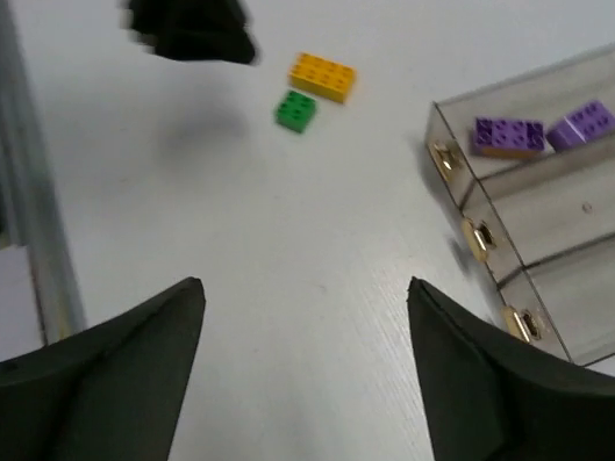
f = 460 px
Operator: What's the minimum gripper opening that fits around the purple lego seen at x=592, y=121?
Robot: Just about 1.3 inches.
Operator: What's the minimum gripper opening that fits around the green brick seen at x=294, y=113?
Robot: Just about 1.4 inches.
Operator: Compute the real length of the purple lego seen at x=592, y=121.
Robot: It's about 2.3 inches long.
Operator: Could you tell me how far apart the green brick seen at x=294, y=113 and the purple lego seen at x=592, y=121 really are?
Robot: Best guess: 11.1 inches.
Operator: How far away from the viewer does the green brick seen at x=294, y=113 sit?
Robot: It's about 17.8 inches away.
